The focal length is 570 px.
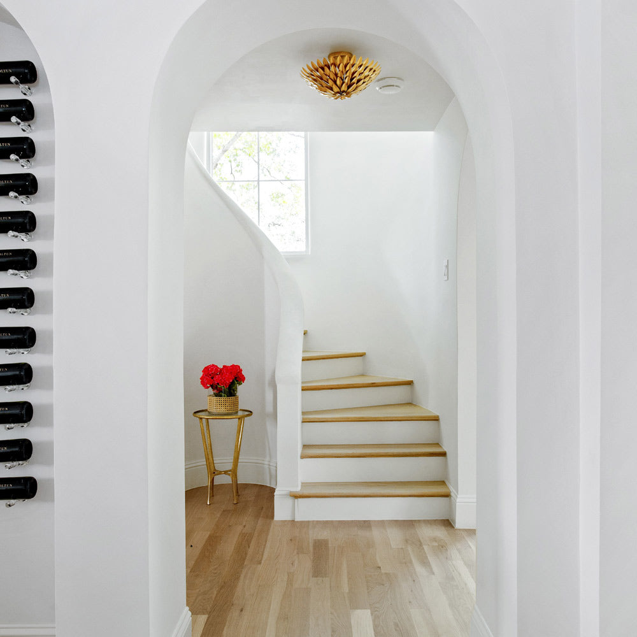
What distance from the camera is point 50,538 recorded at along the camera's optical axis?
2.02 meters

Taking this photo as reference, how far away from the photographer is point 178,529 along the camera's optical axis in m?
1.99

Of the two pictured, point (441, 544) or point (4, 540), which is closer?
point (4, 540)

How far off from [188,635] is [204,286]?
2711mm

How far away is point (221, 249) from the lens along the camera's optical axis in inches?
172

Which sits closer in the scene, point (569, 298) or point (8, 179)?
point (569, 298)

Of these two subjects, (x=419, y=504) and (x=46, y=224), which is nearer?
(x=46, y=224)

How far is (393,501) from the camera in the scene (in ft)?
11.4

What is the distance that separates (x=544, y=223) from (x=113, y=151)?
1.25 meters

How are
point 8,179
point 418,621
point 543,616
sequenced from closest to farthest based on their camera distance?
point 543,616, point 8,179, point 418,621

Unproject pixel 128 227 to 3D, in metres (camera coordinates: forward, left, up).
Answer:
(1.64, 0.55, 0.26)

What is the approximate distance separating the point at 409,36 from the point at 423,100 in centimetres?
141

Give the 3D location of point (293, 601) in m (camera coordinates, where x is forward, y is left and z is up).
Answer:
(2.42, 0.10, -1.21)

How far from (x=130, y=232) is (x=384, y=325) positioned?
12.0 ft

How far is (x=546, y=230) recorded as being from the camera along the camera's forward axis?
63.2 inches

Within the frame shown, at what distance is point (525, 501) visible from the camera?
62.6 inches

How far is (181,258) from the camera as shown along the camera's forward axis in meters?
2.08

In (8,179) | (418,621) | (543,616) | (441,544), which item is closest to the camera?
(543,616)

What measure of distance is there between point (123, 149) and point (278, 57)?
4.87 feet

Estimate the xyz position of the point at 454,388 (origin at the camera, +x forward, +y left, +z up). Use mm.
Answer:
(3541, -847, -438)

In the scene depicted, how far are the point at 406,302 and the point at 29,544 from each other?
3.57 metres

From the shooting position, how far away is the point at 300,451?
12.0 feet

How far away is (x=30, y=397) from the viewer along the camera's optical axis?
2.00 m
